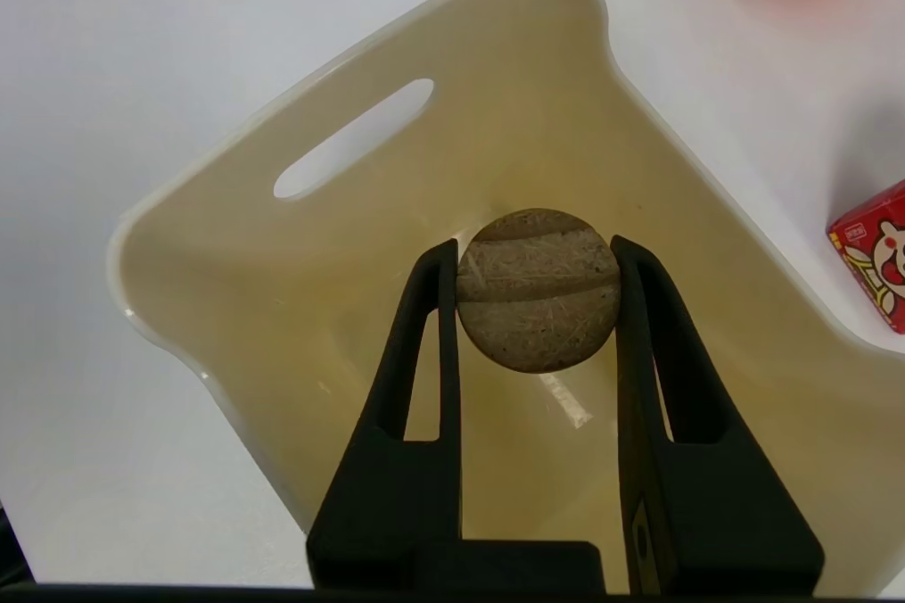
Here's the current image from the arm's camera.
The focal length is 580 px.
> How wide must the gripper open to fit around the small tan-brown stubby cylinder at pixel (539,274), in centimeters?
roughly 3.0 centimeters
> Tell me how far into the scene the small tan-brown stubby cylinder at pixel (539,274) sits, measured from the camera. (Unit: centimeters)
roughly 10.9 centimeters
